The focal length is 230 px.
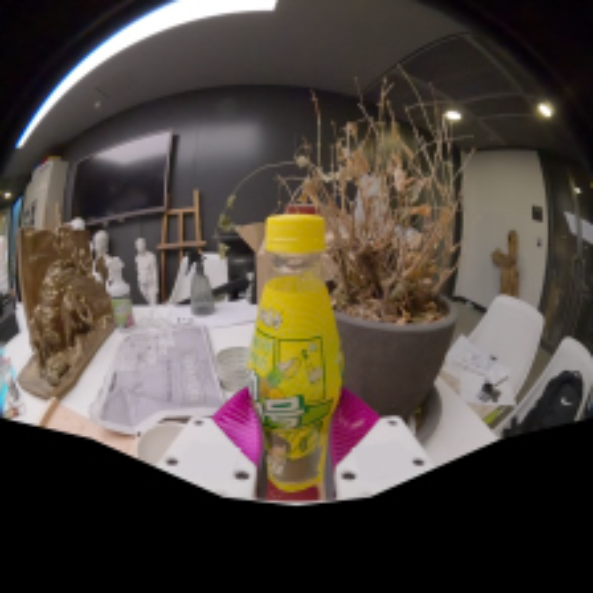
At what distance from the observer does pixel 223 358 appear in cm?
43.1

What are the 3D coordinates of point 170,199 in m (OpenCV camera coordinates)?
(-1.286, -0.978, 1.958)

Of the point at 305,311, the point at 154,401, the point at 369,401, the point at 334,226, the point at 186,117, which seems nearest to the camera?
the point at 305,311

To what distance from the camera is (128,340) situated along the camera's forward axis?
0.50 meters

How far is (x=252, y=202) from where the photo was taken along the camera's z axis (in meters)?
2.16

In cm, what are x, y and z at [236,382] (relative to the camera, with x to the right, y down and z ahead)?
(-10.8, 15.6, 38.9)

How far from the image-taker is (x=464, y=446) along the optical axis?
9.17 inches

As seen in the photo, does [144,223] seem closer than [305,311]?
No

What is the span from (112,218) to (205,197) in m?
1.09

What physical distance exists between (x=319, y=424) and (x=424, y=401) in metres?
0.34

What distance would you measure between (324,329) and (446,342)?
216 millimetres

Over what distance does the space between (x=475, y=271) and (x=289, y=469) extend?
4.10 metres

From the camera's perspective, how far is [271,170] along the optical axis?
2098 millimetres

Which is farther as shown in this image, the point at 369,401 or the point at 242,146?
the point at 242,146

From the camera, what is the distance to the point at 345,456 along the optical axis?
7.4 cm

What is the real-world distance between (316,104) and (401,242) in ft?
8.88

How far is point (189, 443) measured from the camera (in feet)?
0.24

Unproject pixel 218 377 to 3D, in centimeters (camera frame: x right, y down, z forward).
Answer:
(-15.1, 15.7, 40.9)

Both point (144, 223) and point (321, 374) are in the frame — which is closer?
point (321, 374)

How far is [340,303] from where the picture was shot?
0.33 metres

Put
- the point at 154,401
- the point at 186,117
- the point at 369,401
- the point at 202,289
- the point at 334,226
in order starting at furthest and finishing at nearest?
the point at 186,117
the point at 202,289
the point at 154,401
the point at 334,226
the point at 369,401

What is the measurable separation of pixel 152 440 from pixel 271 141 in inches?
99.55

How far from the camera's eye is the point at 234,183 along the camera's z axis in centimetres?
205.9
